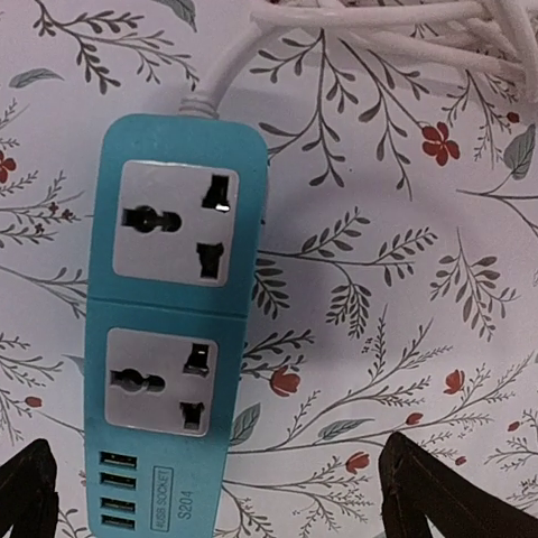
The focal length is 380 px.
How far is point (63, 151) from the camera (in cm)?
13.5
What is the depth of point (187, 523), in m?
0.119
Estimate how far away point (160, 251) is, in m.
0.108
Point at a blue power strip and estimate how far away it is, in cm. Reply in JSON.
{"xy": [173, 325], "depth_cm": 11.1}
